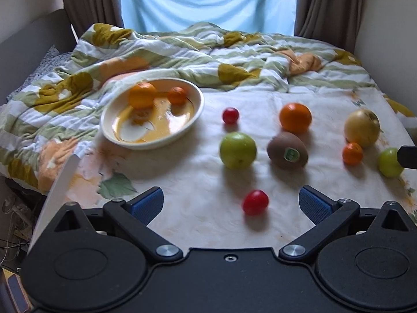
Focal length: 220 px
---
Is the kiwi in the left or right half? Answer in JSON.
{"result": "right"}
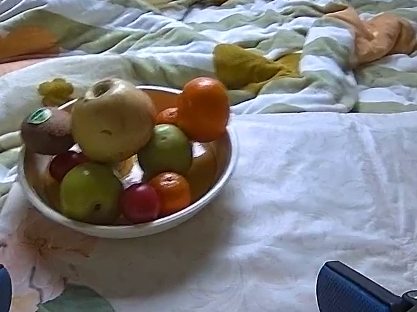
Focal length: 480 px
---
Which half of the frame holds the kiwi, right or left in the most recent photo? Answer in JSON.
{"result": "left"}
